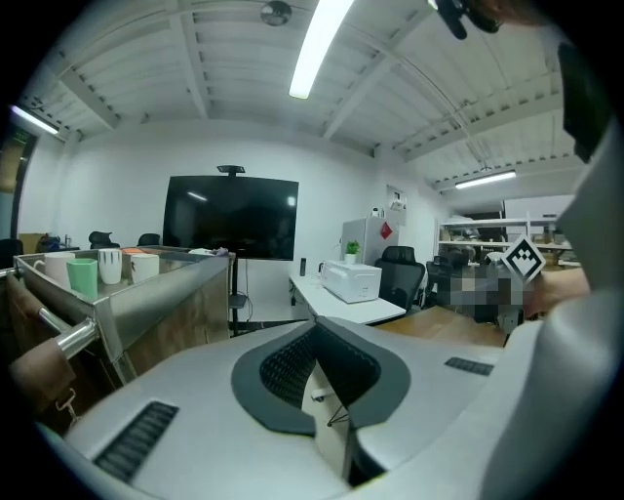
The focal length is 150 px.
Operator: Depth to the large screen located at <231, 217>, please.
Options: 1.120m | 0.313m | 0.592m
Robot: 1.120m
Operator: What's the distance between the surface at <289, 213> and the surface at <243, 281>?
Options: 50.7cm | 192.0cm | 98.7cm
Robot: 98.7cm
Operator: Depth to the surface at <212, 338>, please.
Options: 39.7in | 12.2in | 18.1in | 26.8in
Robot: 18.1in
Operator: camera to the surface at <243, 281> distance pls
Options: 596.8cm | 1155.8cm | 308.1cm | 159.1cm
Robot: 159.1cm
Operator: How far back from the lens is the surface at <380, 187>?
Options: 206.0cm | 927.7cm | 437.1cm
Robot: 206.0cm
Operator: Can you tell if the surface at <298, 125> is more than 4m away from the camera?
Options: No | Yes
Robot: No
